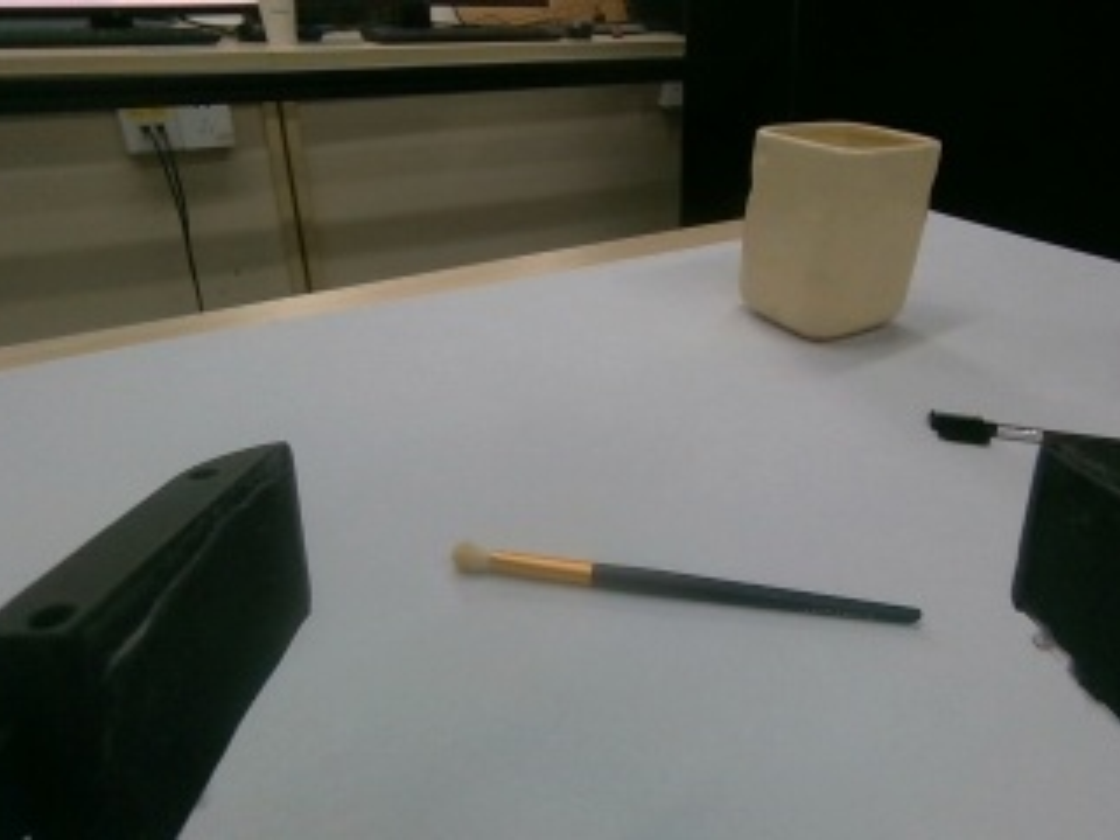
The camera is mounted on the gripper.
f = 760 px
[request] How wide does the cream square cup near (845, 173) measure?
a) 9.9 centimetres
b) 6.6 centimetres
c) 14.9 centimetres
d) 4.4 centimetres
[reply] a
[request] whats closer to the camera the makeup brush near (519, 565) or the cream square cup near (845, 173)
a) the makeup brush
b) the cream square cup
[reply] a
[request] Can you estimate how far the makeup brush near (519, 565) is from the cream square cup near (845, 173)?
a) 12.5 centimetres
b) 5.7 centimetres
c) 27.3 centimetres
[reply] c
